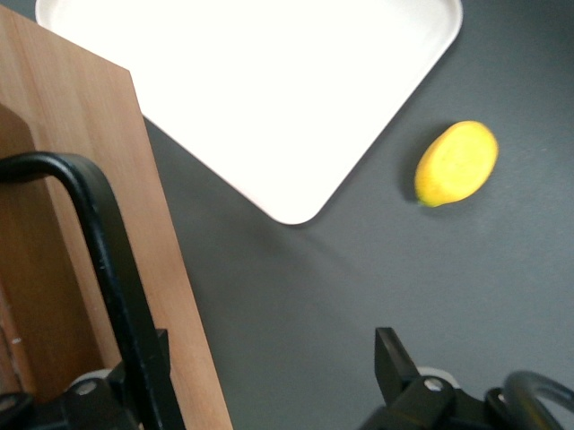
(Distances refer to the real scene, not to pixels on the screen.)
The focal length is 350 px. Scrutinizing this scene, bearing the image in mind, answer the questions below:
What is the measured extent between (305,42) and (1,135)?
288 millimetres

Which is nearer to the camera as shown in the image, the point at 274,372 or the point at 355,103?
the point at 355,103

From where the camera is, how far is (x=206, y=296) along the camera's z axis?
404 mm

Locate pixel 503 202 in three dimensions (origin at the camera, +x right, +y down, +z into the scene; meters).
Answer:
(0.211, -0.013, 0.341)

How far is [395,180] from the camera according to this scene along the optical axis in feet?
1.159

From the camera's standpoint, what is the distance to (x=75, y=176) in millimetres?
106

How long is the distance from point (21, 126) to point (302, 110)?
258 mm

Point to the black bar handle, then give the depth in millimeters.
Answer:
(107, 261), 105 millimeters

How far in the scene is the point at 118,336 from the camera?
107 mm

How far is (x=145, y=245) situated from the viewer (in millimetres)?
197

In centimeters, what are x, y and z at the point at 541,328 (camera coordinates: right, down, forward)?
(25.6, 11.6, 35.1)

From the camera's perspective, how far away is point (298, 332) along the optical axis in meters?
0.392

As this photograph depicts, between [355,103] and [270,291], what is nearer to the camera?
[355,103]

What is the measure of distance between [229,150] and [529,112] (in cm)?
29.9

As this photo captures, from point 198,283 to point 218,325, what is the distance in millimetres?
55

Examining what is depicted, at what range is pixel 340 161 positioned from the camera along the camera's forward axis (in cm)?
35.5

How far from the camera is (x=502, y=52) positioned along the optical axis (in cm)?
32.3

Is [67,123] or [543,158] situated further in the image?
[543,158]
